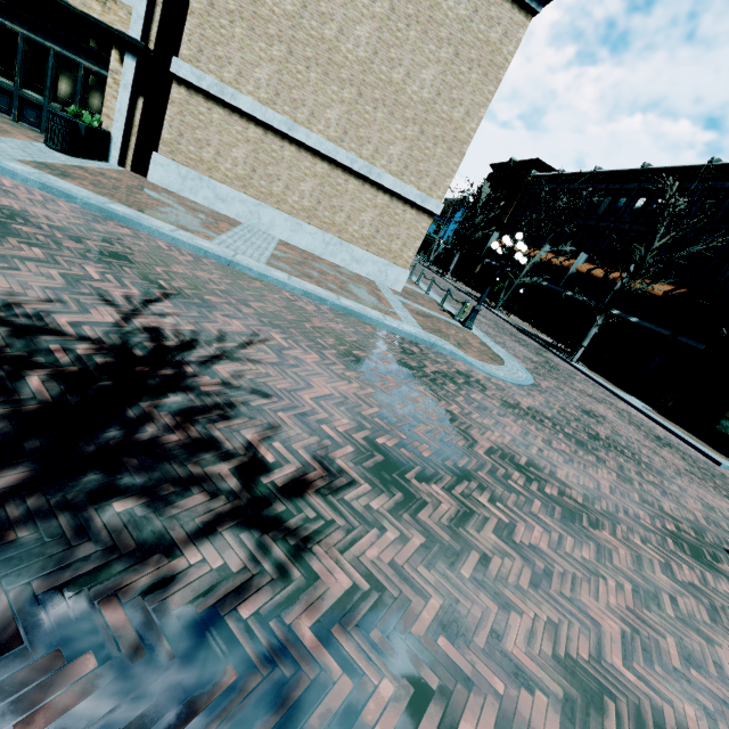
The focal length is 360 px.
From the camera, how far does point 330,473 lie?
10.7 ft

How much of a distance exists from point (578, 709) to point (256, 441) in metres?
2.90

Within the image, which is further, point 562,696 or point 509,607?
point 509,607

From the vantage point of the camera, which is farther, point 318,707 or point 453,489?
point 453,489

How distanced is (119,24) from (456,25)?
9.72 meters

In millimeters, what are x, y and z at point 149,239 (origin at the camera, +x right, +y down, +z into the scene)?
(-4045, -2350, 6867)

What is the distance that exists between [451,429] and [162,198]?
10.1 meters

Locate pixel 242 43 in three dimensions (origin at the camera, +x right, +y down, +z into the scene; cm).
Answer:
(-359, -939, 1067)

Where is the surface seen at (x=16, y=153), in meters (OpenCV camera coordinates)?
(-7.21, -4.38, 7.55)

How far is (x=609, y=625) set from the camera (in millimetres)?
3119

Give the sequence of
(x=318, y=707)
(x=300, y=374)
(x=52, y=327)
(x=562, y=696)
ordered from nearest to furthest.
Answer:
1. (x=318, y=707)
2. (x=562, y=696)
3. (x=52, y=327)
4. (x=300, y=374)

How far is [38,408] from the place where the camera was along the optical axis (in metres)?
2.53

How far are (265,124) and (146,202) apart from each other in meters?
5.03

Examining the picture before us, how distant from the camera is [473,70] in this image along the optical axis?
38.4 feet

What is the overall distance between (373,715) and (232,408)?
98.3 inches

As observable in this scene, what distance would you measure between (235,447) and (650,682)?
3.70 metres

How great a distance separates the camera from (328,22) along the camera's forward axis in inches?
422

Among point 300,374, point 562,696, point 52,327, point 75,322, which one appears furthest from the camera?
point 300,374

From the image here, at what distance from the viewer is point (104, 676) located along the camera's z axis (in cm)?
152

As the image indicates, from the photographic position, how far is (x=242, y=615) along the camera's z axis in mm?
1945

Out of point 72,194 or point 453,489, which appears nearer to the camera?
point 453,489

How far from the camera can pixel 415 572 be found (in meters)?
2.71

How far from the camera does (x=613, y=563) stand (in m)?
4.02
